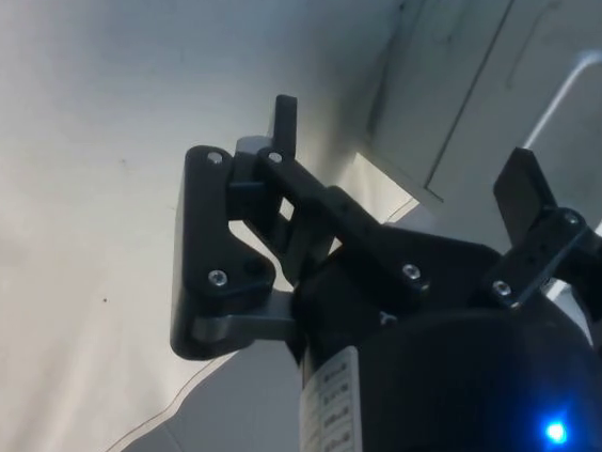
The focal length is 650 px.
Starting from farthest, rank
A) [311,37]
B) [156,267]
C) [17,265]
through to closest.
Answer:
1. [156,267]
2. [311,37]
3. [17,265]

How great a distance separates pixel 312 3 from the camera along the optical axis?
503mm

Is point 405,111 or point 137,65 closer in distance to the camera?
point 137,65

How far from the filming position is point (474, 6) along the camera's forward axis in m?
0.534

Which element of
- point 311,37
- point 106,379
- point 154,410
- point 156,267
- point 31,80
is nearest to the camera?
point 31,80

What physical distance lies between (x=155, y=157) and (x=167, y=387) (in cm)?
31.4

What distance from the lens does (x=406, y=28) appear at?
58.7 centimetres

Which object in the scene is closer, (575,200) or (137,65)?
(137,65)

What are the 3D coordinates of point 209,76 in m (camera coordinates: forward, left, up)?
(0.484, 0.068, 0.111)

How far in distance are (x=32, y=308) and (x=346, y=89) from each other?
0.323m

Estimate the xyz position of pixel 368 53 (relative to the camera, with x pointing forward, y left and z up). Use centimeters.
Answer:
(58.0, -6.0, 15.3)

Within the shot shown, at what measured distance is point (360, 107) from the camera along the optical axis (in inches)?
24.34

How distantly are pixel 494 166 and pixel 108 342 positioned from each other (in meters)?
0.378

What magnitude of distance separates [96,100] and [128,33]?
0.050 m

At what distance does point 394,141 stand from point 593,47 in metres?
0.206

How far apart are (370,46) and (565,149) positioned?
0.189 m

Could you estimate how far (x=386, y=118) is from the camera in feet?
2.071

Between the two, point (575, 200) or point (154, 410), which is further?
point (154, 410)

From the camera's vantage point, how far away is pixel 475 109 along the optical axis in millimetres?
553

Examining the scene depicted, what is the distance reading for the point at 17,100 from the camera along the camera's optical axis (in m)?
0.403

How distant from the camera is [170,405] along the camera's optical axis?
28.84 inches

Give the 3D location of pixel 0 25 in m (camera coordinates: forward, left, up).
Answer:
(0.369, 0.168, 0.112)

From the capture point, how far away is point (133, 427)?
0.717 meters
